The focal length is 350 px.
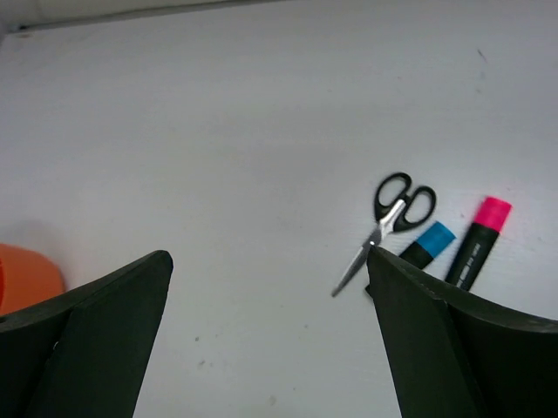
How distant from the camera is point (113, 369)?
0.098 meters

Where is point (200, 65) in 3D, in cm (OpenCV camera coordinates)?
(-11.9, -21.8, 51.2)

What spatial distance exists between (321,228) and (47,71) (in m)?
0.563

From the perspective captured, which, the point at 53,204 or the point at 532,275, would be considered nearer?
the point at 532,275

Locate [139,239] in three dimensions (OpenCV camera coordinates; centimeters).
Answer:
(-18.7, 3.6, 45.2)

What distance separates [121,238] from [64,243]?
0.313 ft

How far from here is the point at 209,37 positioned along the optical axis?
1.719 feet

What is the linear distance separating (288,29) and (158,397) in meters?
0.507

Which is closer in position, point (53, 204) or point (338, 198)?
point (338, 198)

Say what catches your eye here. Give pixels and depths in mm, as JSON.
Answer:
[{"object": "pink highlighter", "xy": [481, 237], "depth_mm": 337}, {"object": "blue highlighter", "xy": [426, 242], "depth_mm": 349}]

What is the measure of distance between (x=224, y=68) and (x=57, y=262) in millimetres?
361

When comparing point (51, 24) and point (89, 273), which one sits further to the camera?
point (51, 24)

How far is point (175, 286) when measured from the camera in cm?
42.0

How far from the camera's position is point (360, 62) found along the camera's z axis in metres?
0.446

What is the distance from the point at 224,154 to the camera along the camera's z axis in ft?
1.498

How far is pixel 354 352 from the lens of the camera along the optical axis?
0.350 metres

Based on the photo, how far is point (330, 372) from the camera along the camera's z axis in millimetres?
350

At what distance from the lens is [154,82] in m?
0.526
